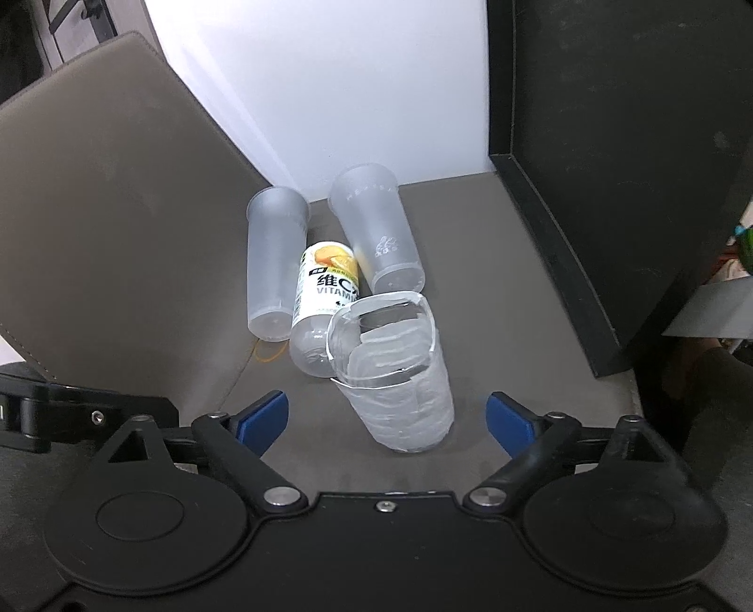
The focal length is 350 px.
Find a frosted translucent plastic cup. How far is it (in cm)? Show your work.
Location: (364, 200)
Opposite edges: (348, 240), (407, 223)
Span in pixels = √((407 − 348)² + (240 − 223)²) = 61 px
True span ≈ 6.5 cm
Distance = focal length × true span / span in pixels = 350 × 6.5 / 61 = 37.3 cm
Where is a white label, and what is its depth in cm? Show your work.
Location: (328, 277)
Opposite edges: (298, 281), (357, 289)
Span in pixels = √((357 − 298)² + (289 − 281)²) = 60 px
True span ≈ 5.6 cm
Distance = focal length × true span / span in pixels = 350 × 5.6 / 60 = 32.7 cm
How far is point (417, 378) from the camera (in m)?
0.18
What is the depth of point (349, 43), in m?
0.35
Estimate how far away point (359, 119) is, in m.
0.45
